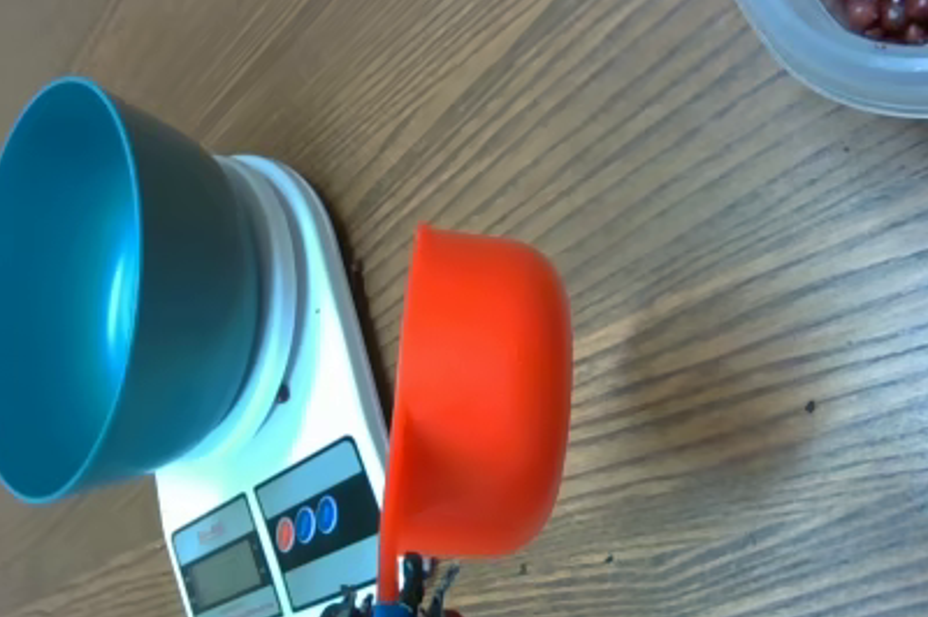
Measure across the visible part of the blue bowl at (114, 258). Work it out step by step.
True size ≈ 13.3 cm
Opposite edges: (104, 480), (124, 105)
Size in the image = sqrt((124 - 104)^2 + (480 - 105)^2) = 376 px
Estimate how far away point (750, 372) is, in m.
0.213
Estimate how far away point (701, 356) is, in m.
0.223
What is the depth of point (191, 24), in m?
0.441
